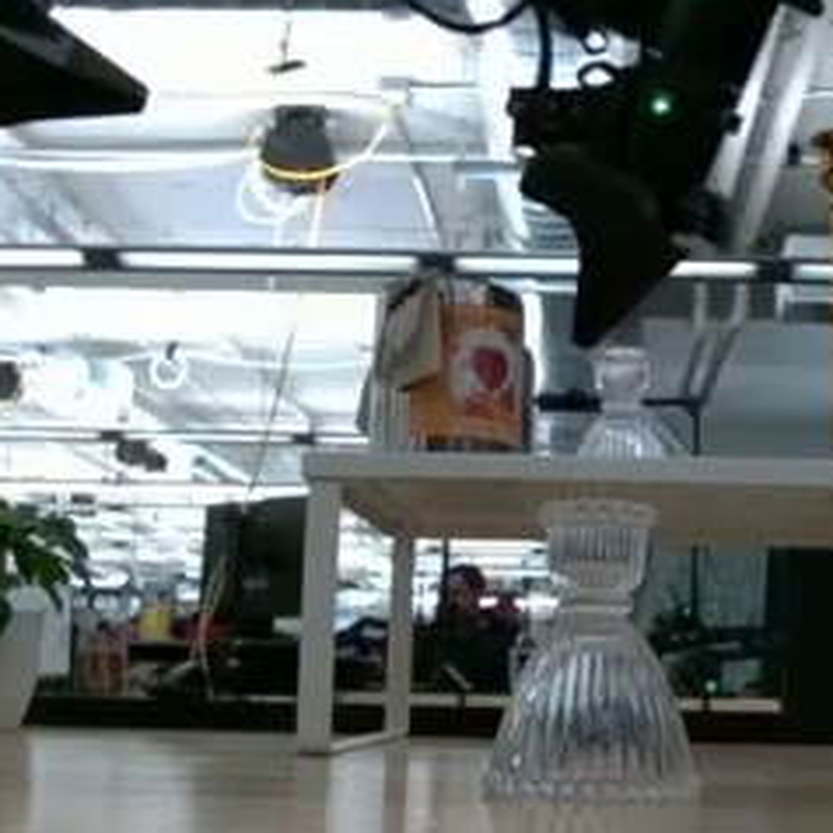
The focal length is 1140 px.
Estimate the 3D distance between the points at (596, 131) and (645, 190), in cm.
6.3
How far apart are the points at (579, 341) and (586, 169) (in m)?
0.127
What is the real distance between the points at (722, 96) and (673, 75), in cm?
2.8
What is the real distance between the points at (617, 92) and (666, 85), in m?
0.028
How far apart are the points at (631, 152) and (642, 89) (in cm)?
3.1
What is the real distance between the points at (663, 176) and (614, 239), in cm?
7.5
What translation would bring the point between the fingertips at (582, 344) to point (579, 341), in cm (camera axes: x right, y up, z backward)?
-0.2, 0.1, 0.5
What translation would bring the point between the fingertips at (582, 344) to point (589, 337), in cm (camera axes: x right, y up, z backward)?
0.4, 0.2, 1.0
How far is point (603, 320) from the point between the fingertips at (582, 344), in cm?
2.5
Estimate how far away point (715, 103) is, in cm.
57.9
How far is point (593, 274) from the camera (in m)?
0.628
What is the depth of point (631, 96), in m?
0.588
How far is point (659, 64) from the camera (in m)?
0.574
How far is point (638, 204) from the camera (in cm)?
53.8
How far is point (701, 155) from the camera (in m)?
0.593
